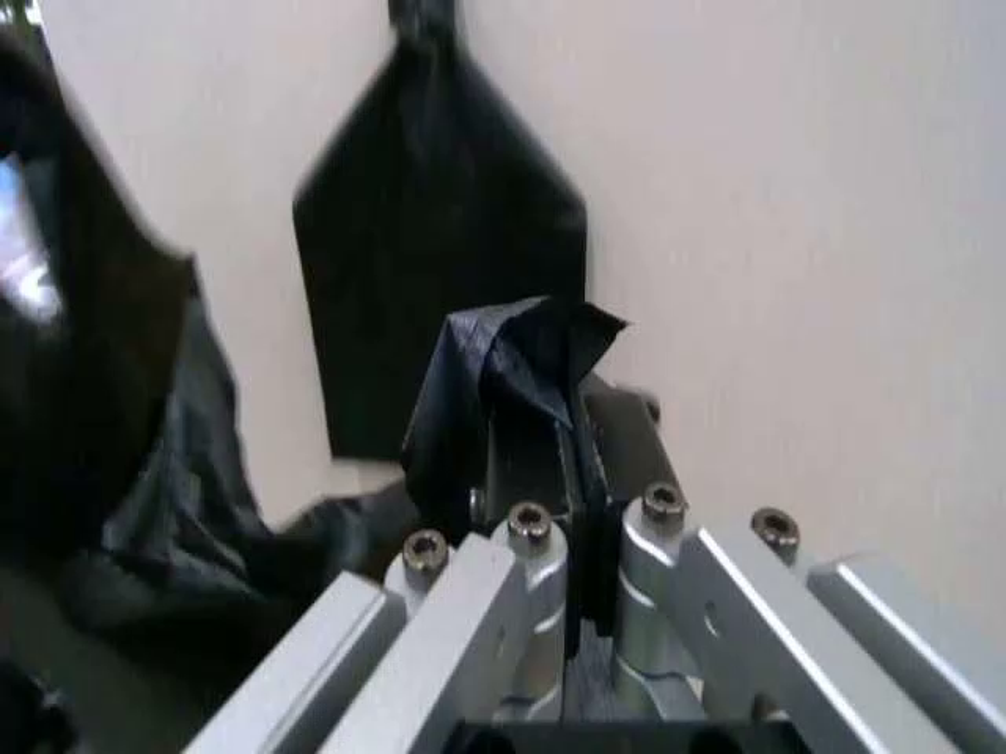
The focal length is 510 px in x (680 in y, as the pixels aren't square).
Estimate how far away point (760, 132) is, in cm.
41.9
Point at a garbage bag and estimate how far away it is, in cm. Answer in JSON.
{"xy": [434, 211], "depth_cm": 48.7}
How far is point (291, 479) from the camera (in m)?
0.740
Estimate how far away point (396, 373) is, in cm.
56.6
